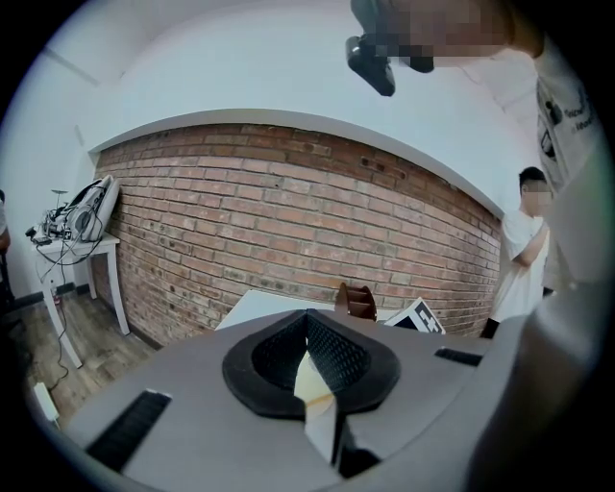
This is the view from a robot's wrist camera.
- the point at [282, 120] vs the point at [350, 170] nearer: the point at [282, 120]
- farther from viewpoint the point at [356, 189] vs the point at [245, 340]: the point at [356, 189]
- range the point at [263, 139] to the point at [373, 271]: 0.739 m
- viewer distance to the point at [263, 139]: 0.529 m
